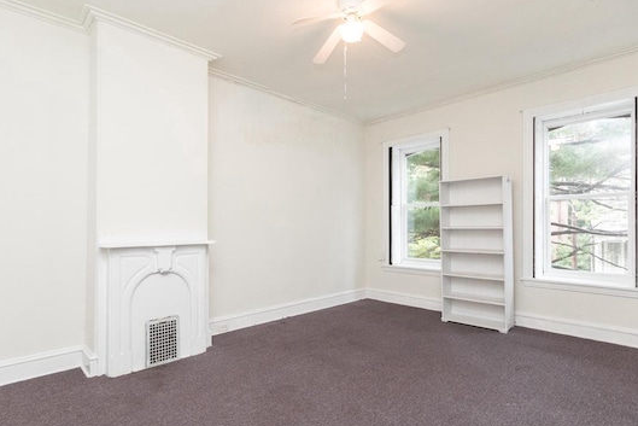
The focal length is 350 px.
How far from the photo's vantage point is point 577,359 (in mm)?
2904

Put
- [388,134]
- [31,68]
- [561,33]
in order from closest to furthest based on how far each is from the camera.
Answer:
1. [31,68]
2. [561,33]
3. [388,134]

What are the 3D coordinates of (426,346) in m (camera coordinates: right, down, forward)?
(0.95, 1.20, 3.16)

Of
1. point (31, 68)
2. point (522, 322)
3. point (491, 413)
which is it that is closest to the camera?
point (491, 413)

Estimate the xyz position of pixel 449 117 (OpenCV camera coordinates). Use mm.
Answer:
(1596, -1166, 4487)

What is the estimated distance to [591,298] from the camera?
11.3 ft

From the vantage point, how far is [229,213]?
3.65m

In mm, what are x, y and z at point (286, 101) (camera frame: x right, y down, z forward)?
(-396, -1316, 4260)

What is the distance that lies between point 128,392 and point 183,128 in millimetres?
2052

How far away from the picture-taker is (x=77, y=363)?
260cm

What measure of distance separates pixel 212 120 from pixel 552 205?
3638 millimetres

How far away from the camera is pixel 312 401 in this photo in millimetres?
2146

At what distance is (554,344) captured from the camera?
3.24 m

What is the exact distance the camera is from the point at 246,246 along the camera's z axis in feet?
12.4

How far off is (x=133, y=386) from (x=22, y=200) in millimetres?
1527

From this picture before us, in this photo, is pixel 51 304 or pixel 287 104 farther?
pixel 287 104

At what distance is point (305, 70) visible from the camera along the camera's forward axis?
11.7ft

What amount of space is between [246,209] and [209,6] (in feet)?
6.26

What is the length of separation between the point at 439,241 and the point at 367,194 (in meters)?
1.25

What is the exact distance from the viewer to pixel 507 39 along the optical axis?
121 inches

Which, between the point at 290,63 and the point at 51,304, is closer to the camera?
the point at 51,304

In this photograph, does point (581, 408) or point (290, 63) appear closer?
point (581, 408)

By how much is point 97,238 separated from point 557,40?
401cm
